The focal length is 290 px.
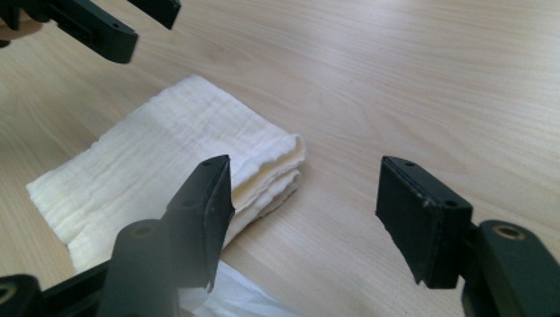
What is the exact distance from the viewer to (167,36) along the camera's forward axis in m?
0.345

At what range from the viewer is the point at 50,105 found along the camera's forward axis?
293mm

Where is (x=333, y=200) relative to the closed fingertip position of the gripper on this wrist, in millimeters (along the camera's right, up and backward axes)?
(24, -19, -64)

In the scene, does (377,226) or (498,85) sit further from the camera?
(498,85)

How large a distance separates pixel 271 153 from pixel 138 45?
0.873 feet

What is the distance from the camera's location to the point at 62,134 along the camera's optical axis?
260mm

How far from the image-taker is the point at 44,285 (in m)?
0.170

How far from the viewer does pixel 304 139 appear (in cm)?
21.0

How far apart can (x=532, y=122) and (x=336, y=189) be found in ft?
0.461

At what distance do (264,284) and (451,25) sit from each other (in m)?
0.283

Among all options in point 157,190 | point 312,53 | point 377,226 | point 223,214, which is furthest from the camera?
point 312,53

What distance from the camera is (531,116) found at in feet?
0.631

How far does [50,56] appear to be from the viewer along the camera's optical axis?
1.197 feet

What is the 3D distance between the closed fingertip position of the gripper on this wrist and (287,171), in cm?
6.8

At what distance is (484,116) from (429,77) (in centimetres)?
5.3

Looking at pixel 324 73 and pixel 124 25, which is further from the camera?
pixel 324 73

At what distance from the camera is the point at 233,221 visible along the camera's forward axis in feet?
0.564

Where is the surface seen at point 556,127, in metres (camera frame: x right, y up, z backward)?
(0.179, 0.020, -0.184)

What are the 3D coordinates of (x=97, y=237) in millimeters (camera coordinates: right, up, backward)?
(-116, -50, -181)

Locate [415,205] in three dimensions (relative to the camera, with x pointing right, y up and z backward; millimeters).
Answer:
(37, -13, -77)

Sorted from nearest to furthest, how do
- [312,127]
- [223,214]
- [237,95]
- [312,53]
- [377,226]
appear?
[223,214]
[377,226]
[312,127]
[237,95]
[312,53]

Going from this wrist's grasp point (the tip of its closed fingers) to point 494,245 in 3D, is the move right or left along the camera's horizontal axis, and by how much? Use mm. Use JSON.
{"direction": "right", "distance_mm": 36}

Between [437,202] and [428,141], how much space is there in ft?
0.454

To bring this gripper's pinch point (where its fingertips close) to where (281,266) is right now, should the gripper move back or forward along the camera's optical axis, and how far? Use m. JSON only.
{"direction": "forward", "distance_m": 0.043}

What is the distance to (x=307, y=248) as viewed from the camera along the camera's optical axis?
0.159 metres

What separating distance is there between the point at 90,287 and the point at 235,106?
0.569 ft

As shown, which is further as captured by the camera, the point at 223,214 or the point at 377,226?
the point at 377,226
